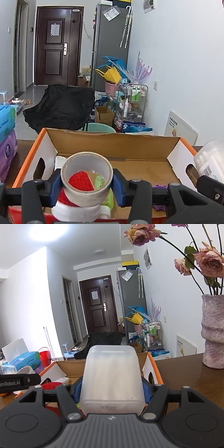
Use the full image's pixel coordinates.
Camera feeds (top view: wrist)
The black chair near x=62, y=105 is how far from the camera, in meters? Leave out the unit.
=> 1.603
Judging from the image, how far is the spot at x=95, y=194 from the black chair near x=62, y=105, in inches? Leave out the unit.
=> 61.1
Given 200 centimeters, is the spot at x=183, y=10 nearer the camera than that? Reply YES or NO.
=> YES
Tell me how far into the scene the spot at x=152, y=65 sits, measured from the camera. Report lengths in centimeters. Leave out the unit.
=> 193.7
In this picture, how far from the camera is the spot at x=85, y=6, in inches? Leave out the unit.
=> 155.5
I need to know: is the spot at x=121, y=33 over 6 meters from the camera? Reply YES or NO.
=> NO
